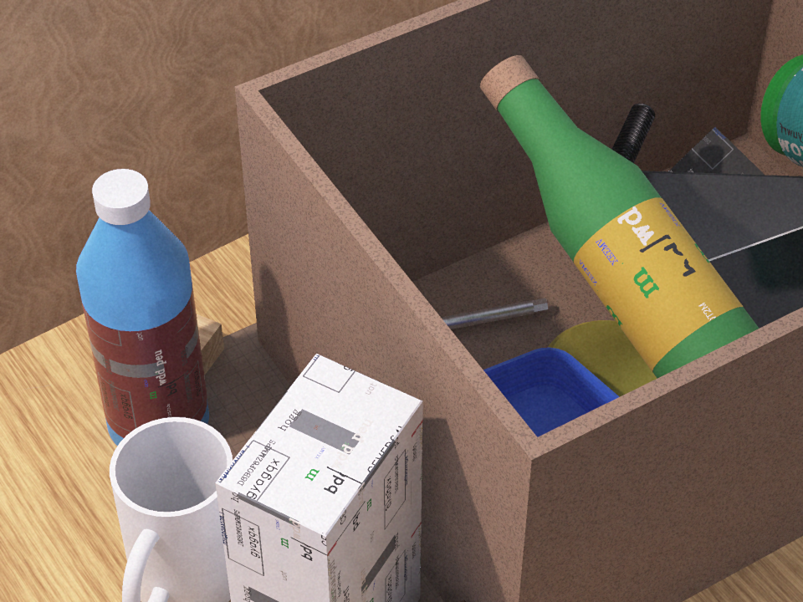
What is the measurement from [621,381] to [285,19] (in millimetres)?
655

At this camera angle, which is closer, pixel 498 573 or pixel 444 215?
pixel 498 573

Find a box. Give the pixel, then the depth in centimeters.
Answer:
(327, 495), 86.8 centimeters

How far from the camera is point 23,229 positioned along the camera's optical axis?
1.61 m

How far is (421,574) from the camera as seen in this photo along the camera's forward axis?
105.7 cm

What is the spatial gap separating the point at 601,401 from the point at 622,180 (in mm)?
149

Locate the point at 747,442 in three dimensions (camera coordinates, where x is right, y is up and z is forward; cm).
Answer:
(18.1, -7.4, 94.9)

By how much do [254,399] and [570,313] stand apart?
215mm

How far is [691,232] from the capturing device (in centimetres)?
110.1

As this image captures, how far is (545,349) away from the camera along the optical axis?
108.2cm

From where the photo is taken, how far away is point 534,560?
35.82 inches

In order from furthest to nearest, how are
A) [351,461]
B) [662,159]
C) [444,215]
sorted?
[662,159] → [444,215] → [351,461]

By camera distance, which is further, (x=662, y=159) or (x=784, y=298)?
(x=662, y=159)

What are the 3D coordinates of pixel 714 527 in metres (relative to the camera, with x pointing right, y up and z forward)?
(0.173, -0.125, 0.999)

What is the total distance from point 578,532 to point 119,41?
2.540ft

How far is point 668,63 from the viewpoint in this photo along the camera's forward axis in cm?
119.4

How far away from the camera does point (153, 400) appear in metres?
1.07

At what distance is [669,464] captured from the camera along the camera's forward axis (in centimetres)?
91.8
